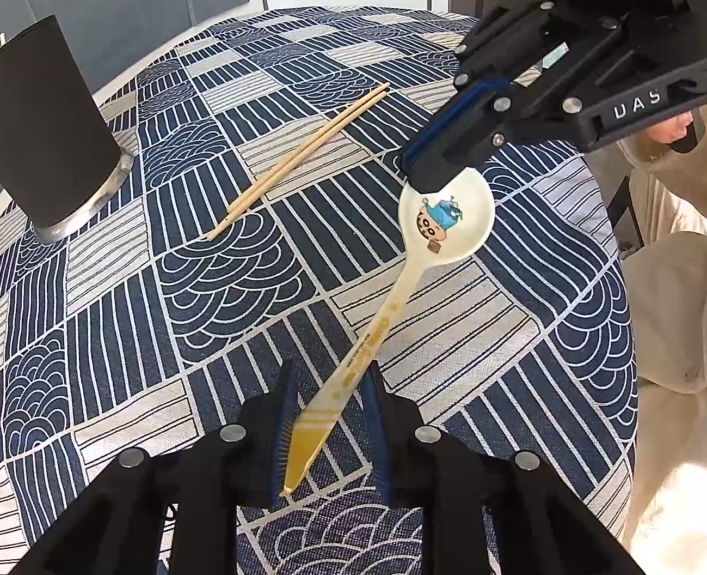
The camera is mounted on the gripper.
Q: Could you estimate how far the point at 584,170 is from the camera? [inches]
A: 8.0 inches
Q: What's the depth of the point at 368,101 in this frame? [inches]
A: 9.5 inches
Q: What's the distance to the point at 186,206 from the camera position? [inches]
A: 7.6 inches
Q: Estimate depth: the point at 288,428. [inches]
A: 3.7 inches
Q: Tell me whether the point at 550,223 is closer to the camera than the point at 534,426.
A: no
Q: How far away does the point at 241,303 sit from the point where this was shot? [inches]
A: 6.0 inches
